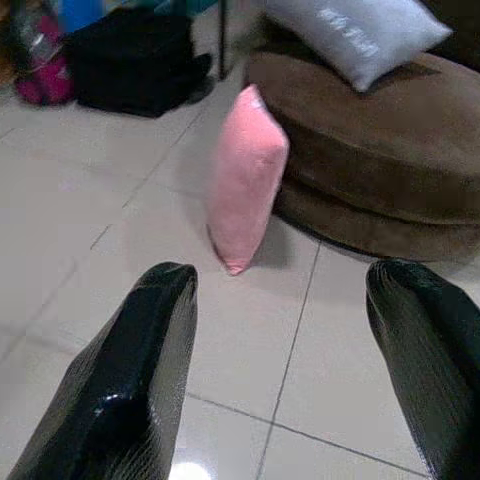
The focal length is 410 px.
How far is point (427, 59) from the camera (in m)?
1.041
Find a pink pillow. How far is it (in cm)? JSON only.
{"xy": [251, 154], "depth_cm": 80.7}
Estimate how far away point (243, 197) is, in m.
0.861
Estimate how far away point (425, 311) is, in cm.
7.3
